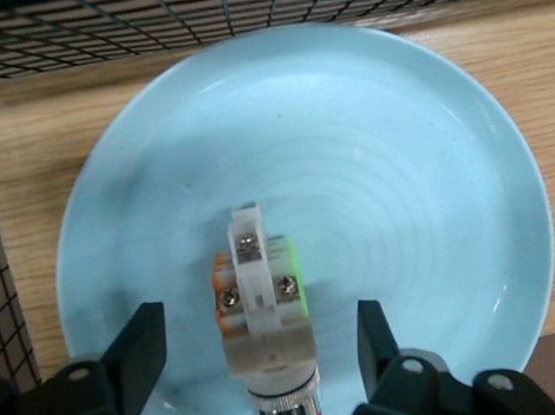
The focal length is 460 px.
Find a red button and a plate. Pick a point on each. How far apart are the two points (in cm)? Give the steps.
Red button: pixel (262, 303), depth ≈ 15.4 cm
Plate: pixel (383, 155), depth ≈ 18.2 cm
Offset in the image plane ≈ 6.8 cm
Depth offset = 18.2 − 15.4 = 2.8 cm
Total distance = √(offset in the image plane² + depth offset²) = √(6.8² + 2.8²) = 7.4 cm
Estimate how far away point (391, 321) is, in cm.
19.4
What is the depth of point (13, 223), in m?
0.17
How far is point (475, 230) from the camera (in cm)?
19.2
